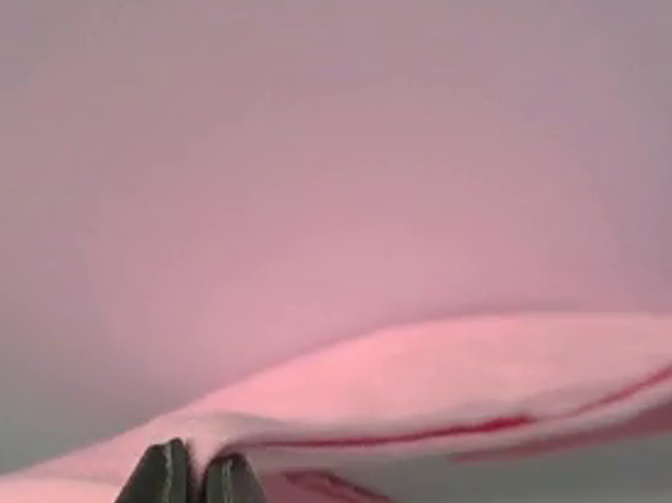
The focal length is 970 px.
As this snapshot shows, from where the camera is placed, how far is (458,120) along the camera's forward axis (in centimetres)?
36.8

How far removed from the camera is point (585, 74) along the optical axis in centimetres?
33.7

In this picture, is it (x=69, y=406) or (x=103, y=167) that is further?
(x=69, y=406)

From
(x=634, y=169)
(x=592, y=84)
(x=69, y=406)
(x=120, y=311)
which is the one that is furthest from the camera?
(x=69, y=406)

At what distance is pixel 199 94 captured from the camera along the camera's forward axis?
386mm

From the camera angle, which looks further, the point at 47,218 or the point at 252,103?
the point at 47,218

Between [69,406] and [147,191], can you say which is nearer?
[147,191]

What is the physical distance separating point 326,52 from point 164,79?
7.0 cm

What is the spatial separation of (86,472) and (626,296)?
0.287 metres

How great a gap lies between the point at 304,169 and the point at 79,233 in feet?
0.483

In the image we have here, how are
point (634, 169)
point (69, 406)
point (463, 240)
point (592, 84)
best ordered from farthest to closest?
point (69, 406)
point (463, 240)
point (634, 169)
point (592, 84)

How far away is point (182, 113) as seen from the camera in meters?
0.397

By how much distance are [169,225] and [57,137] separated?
69 mm

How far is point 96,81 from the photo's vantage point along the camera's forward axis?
393 mm

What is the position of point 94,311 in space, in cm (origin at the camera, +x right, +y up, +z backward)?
(-14.4, -3.5, -56.1)

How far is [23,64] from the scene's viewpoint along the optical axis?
15.54 inches

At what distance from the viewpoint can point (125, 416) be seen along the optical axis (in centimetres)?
68.8

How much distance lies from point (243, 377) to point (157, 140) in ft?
0.683

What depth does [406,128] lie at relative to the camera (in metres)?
0.376

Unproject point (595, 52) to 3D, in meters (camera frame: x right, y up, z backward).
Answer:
(0.082, 0.063, -0.329)

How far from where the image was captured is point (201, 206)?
446mm

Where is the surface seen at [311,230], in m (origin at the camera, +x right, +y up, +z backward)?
(-0.012, 0.009, -0.442)

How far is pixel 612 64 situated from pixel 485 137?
55 millimetres
